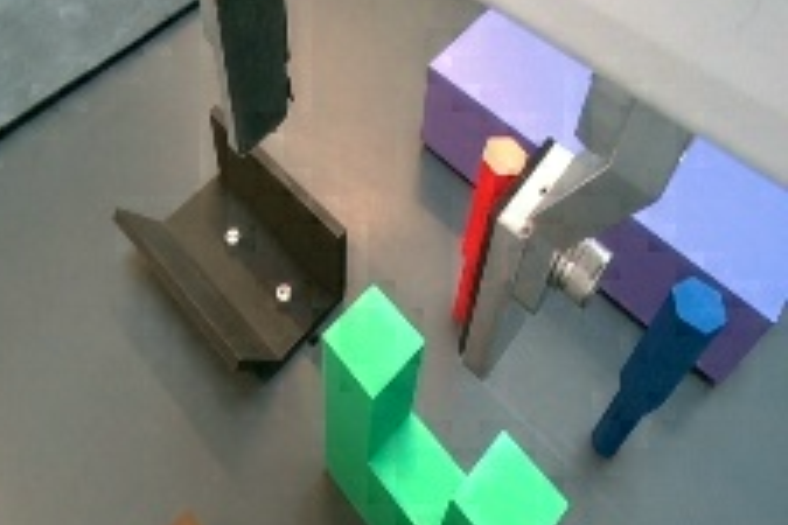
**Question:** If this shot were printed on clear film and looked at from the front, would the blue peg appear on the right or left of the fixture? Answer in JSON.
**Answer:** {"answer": "right"}

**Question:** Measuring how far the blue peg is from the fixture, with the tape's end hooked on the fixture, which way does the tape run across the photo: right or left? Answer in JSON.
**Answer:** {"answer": "right"}

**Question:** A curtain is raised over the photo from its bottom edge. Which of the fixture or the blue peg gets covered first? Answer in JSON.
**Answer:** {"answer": "the blue peg"}

